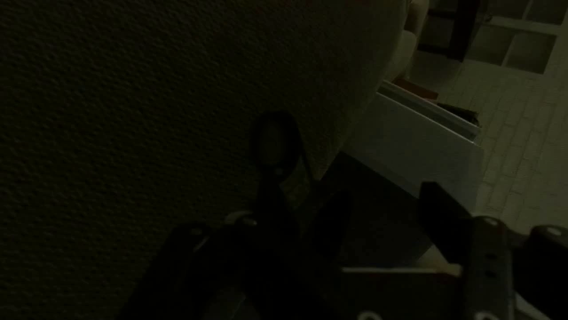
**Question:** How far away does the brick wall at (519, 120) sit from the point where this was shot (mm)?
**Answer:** 1826

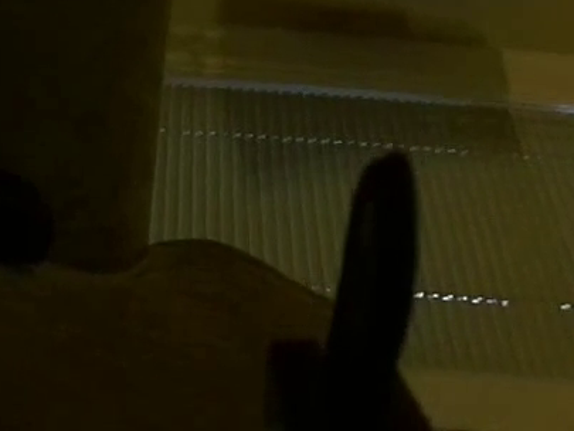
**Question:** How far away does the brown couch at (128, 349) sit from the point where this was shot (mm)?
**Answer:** 518

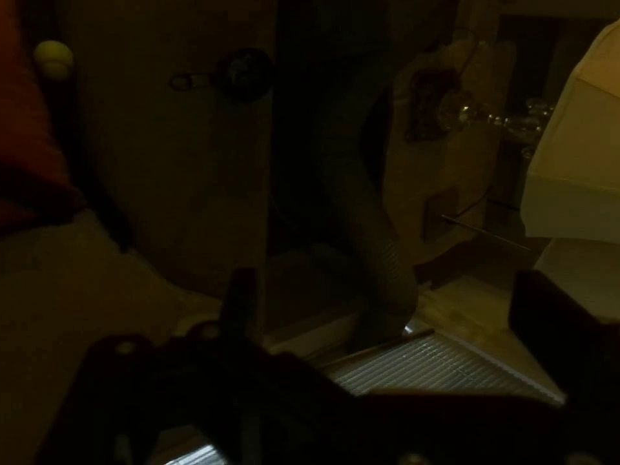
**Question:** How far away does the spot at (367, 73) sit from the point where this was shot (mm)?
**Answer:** 1022

